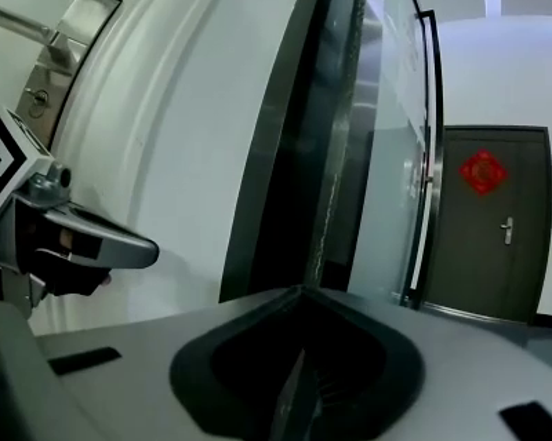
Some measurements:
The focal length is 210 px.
**Question:** Compute the depth of the spot at [469, 247] in camera coordinates.
**Answer:** around 5ft

**Question:** I need the actual distance from the spot at [451, 48] to the red ornament at [483, 170], not the on-screen one.
**Answer:** around 6ft

**Question:** What depth does the camera see the spot at [141, 232] at?
**Answer:** around 1ft

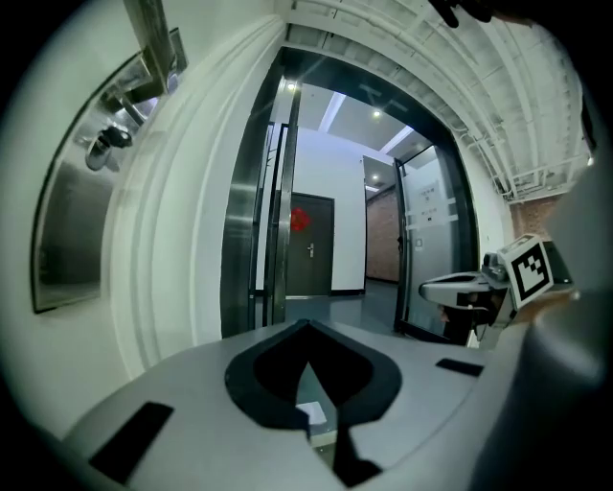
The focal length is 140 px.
**Question:** Compute the depth of the spot at [323, 265] in camera coordinates.
**Answer:** around 9ft

**Question:** I need the actual distance from the spot at [322, 215] to the spot at [391, 239], not the on-screen one.
**Answer:** around 7ft

**Question:** What depth does the camera see the spot at [353, 302] at?
**Answer:** around 8ft

